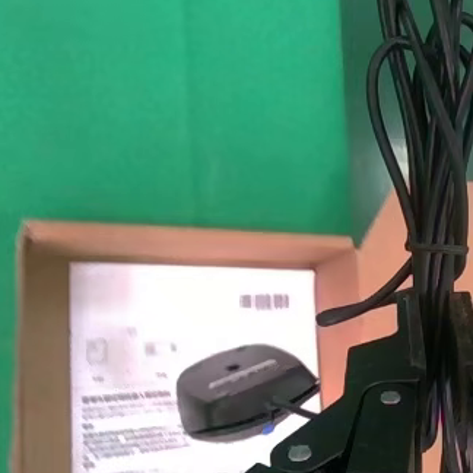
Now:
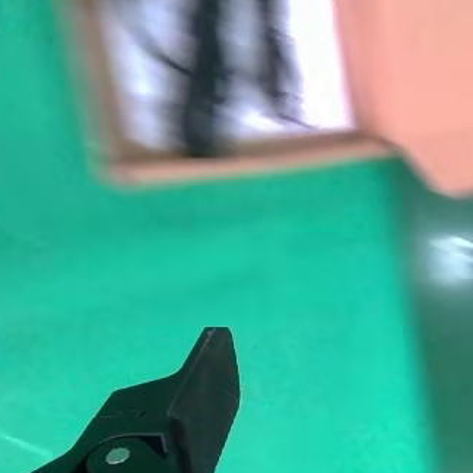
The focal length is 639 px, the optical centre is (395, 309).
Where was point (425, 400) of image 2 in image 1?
out of view
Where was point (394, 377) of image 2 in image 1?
out of view
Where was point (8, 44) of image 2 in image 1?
out of view
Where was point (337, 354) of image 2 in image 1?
out of view
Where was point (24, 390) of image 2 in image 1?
out of view
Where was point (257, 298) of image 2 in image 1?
out of view
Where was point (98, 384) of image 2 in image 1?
out of view
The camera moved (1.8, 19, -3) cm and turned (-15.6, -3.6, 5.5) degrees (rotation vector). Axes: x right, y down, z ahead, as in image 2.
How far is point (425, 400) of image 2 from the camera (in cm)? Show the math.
In image 1: out of view, so can't triangulate
Depth ≈ 51.0 cm
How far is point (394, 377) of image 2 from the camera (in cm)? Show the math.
In image 1: out of view, so can't triangulate
Depth ≈ 49.4 cm
